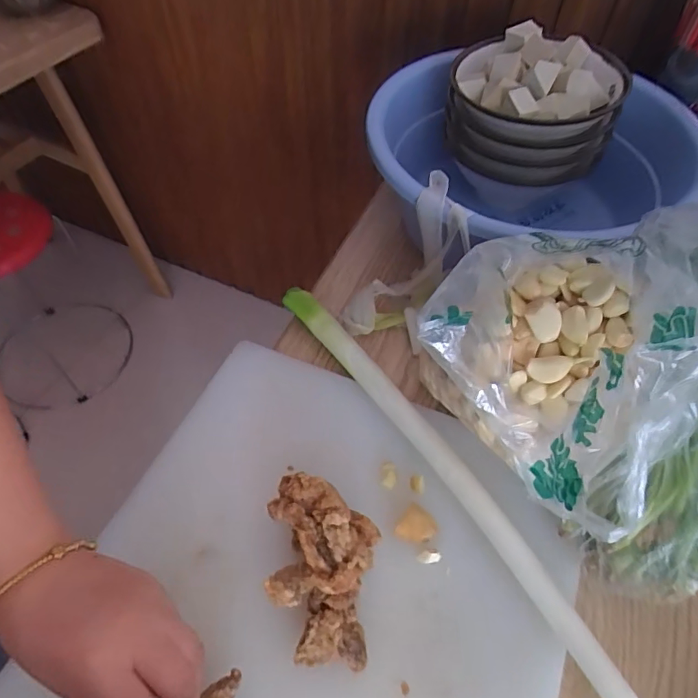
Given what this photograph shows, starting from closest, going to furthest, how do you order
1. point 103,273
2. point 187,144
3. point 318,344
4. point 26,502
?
point 26,502, point 318,344, point 187,144, point 103,273

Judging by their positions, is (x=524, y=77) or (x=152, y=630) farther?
(x=524, y=77)

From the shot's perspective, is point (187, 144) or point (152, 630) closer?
point (152, 630)

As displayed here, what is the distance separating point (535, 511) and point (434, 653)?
129 mm

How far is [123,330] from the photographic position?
1488 mm

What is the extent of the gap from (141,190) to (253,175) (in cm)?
32.3

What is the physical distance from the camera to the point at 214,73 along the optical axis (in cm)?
102.6

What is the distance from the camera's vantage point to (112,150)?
4.175 feet

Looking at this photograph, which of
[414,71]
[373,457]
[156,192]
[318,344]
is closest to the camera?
[373,457]

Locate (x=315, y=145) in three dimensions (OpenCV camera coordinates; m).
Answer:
(-0.076, -0.468, 1.179)

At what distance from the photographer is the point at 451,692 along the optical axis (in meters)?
0.336

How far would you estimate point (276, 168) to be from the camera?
4.168 feet

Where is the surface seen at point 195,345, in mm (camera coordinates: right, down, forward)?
(-444, -9, 1492)

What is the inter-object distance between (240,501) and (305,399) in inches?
4.13

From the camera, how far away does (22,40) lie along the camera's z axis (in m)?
0.915

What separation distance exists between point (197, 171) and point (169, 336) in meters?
0.481

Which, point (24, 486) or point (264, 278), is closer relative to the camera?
point (24, 486)

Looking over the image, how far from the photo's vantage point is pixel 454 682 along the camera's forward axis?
1.112ft

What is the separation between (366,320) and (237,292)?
3.642 ft

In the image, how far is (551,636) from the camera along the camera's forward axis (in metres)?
0.347

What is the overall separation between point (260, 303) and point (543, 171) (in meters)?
1.090

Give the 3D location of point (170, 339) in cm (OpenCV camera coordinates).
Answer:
(-52.0, -2.7, 150.0)

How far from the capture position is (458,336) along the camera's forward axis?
0.982ft
